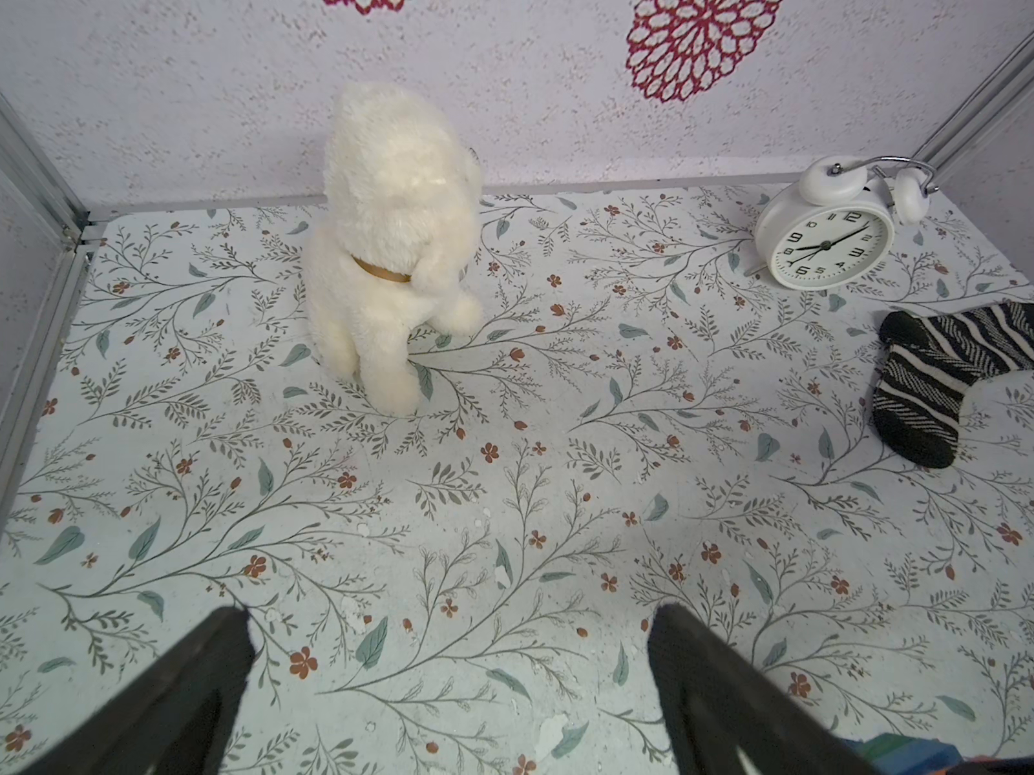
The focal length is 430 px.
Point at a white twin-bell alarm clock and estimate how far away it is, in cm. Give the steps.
Pixel: (824, 230)
Endpoints: (807, 169), (883, 257)
Span in the image = √((883 − 807)² + (257 − 169)²) = 116 px
Physical span ≈ 11.6 cm
Depth = focal length × physical span / span in the image = 430 × 11.6 / 116 = 43.0 cm
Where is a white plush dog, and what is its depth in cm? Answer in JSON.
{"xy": [393, 243], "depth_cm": 27.7}
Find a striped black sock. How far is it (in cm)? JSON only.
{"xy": [949, 351], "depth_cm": 46.3}
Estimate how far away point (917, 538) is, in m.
0.38
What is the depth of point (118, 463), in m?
0.36
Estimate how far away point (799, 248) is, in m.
0.46
